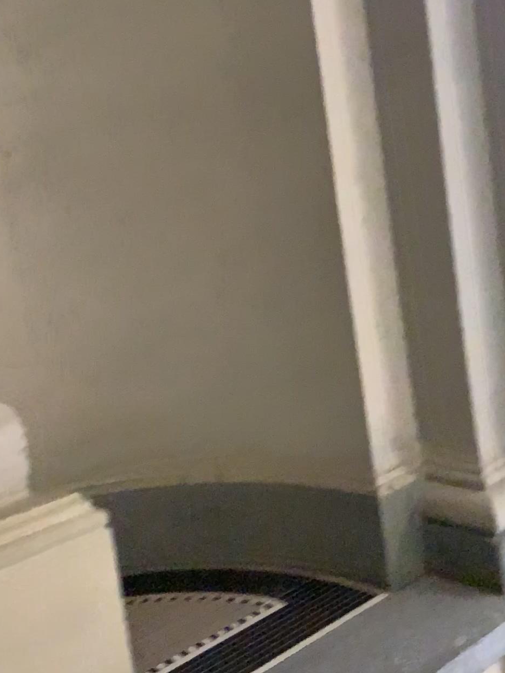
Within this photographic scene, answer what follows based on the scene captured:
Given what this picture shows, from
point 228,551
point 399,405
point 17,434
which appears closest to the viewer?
point 17,434

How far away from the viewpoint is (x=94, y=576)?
159 centimetres

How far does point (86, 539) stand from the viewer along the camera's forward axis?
1580 millimetres

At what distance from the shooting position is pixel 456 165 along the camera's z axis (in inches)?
81.5

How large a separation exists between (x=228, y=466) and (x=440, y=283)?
76cm

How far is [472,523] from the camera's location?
2.11 m

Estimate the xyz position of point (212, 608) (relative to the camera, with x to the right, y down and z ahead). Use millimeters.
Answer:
(-99, 671, 2196)

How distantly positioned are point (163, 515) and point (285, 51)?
1287 millimetres

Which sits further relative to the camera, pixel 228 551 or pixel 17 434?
pixel 228 551

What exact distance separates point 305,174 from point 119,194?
547 mm

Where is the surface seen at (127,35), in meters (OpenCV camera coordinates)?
(-0.33, -0.80, 2.25)

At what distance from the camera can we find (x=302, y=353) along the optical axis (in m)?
2.23

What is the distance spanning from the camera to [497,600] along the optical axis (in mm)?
2094

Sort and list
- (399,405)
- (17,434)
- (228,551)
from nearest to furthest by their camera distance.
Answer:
1. (17,434)
2. (399,405)
3. (228,551)

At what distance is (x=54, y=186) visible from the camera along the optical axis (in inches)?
92.5

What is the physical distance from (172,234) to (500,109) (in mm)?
898

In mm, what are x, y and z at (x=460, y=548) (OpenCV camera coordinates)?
(504, 511, 2160)

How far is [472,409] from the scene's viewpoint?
2128 millimetres

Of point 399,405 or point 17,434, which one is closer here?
point 17,434

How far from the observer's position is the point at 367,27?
6.89 ft

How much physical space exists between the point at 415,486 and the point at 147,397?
76cm

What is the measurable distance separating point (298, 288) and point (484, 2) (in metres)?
0.82
